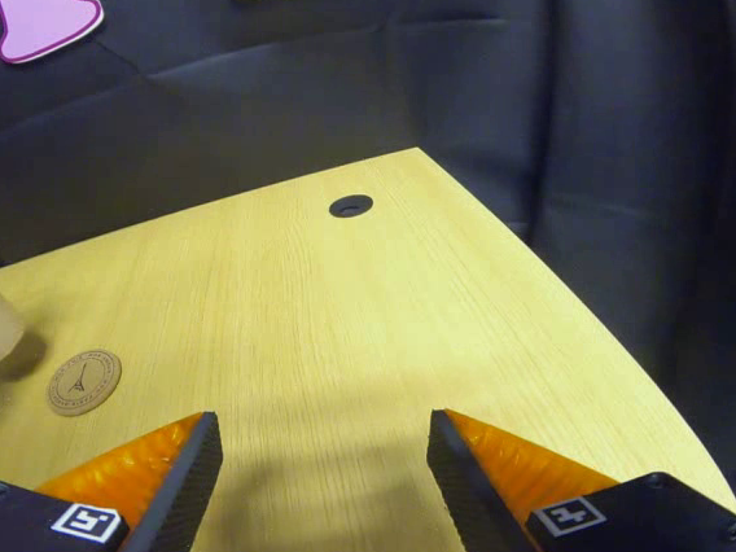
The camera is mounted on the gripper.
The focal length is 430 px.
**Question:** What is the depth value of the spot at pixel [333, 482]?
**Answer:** Maybe 22.8 cm.

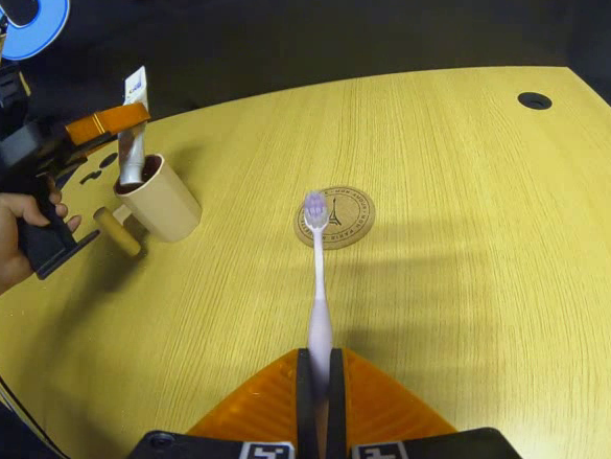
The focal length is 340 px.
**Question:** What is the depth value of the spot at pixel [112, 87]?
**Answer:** Maybe 57.0 cm.

